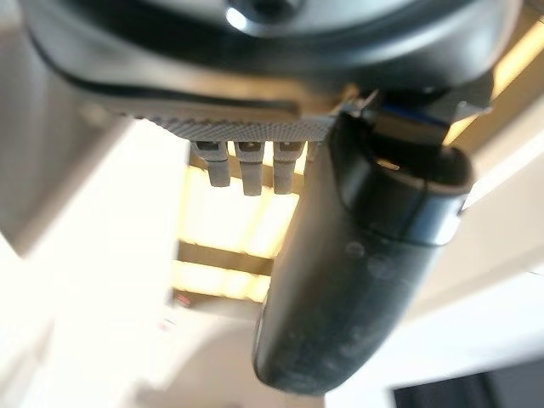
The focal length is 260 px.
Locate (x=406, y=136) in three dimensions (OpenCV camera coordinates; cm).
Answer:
(2.3, -1.4, 4.7)

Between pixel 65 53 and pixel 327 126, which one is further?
pixel 327 126

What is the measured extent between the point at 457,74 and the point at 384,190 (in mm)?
25

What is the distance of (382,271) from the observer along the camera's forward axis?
0.047 metres

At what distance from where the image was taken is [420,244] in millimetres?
44

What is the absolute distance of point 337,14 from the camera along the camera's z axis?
39 mm

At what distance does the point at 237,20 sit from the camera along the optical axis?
40 millimetres

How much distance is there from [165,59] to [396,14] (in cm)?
3.9

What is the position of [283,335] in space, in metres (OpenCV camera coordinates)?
(0.000, 0.030, 0.064)

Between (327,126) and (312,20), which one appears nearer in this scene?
(312,20)

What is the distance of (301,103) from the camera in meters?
0.052

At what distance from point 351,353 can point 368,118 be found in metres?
0.052

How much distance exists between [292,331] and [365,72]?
5.7 centimetres

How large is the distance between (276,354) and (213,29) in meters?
0.072

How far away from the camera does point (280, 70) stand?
4.5cm

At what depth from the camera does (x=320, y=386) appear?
7.2cm

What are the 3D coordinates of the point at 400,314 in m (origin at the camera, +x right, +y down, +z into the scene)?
(0.025, 0.021, 0.056)

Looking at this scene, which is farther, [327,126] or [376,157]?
[327,126]

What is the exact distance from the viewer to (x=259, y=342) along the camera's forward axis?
0.243 feet

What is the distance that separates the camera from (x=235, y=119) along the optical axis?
68 mm
